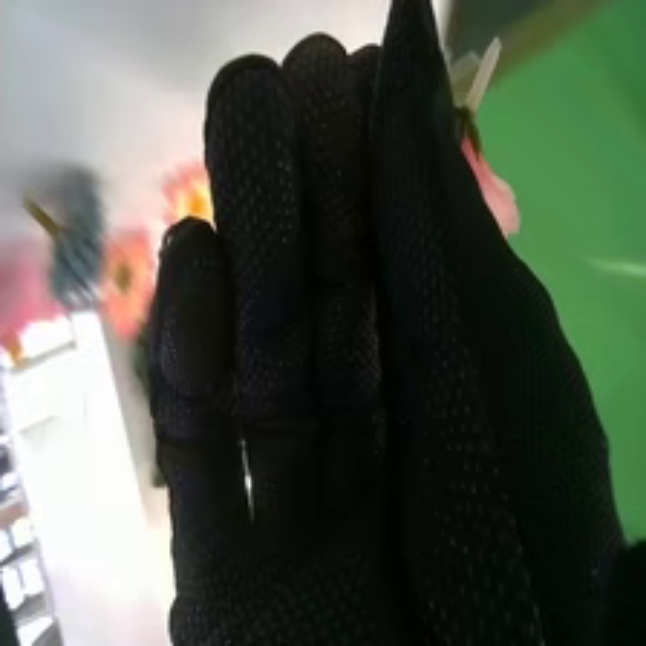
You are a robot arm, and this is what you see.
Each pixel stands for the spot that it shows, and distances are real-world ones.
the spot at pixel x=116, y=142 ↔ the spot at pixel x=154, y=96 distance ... 2.5 centimetres
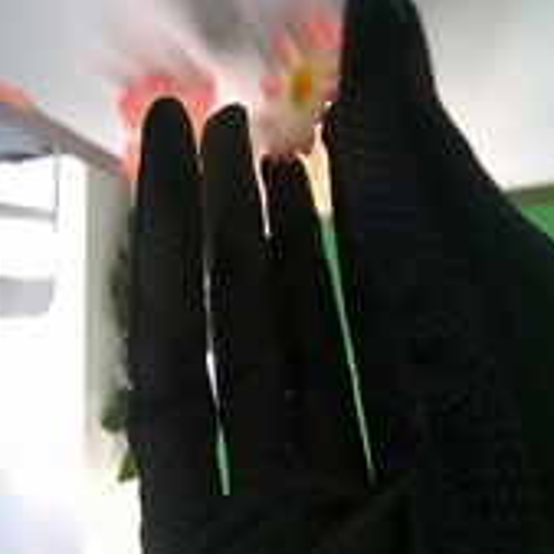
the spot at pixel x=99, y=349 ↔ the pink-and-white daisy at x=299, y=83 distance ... 291.2 centimetres
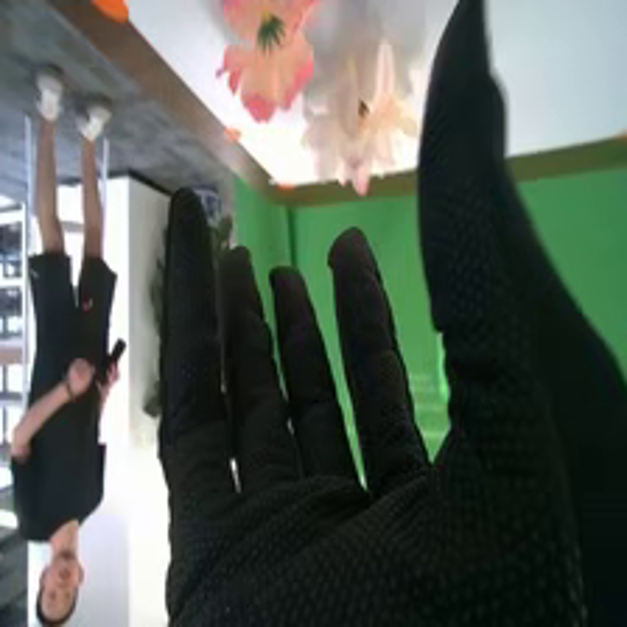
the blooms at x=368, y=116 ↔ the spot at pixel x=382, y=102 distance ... 0.8 centimetres
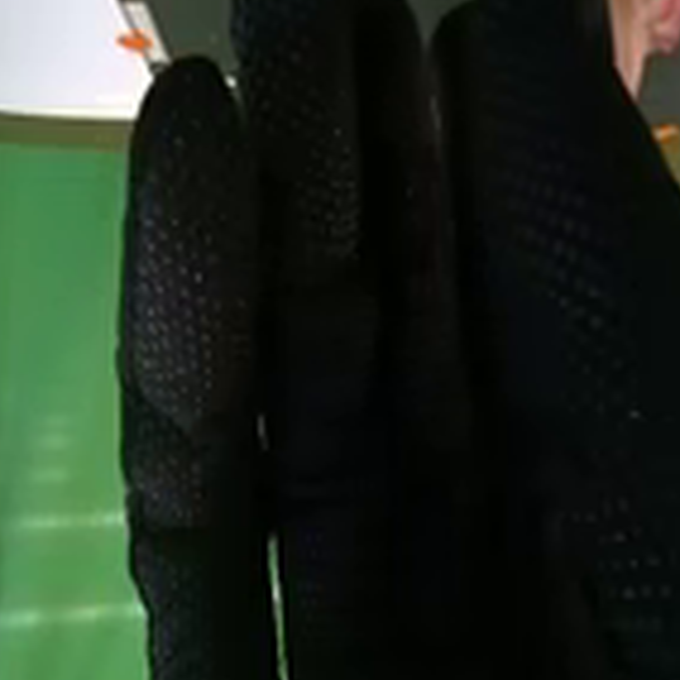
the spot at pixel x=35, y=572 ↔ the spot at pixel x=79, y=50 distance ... 111.8 centimetres
